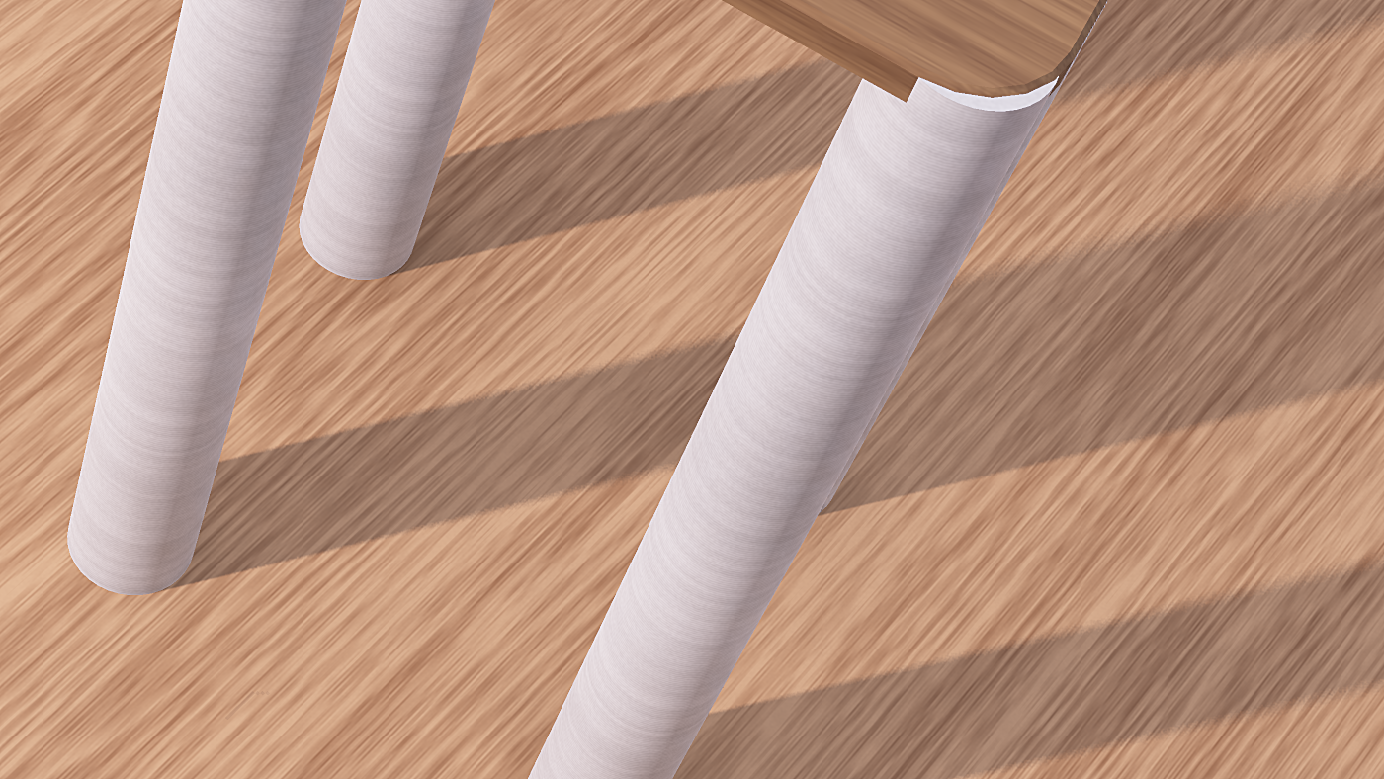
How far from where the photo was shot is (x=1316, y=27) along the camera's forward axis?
0.882m

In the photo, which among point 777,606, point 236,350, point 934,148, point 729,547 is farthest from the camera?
point 777,606

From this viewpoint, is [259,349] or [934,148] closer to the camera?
[934,148]

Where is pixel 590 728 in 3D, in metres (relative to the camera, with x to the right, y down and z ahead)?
(-0.019, 0.064, 0.663)

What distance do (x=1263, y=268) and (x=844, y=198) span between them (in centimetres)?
32.5

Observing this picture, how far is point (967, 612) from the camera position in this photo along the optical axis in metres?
0.755

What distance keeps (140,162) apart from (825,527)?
0.559ft

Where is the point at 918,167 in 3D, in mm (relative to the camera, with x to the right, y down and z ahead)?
(33, -33, 513)

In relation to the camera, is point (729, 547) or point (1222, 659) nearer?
point (729, 547)

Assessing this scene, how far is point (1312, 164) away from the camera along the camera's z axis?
85.5 cm

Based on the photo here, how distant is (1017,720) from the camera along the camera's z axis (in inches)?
29.27

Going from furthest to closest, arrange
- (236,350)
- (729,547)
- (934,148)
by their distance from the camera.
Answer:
(236,350)
(729,547)
(934,148)

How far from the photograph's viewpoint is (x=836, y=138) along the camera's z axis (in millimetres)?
529

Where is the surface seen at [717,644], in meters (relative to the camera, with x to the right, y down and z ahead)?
(0.005, 0.046, 0.628)

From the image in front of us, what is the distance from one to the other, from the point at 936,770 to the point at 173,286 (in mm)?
208

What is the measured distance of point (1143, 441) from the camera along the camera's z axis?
0.794 m

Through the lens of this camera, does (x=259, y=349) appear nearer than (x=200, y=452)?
No

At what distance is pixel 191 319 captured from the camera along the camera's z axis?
0.625 metres

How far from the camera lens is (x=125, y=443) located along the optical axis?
66.2 centimetres

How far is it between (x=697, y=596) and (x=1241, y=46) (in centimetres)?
31.5

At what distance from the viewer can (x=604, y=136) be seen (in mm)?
802

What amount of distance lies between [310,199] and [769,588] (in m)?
0.184

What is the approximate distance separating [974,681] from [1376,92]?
0.219m
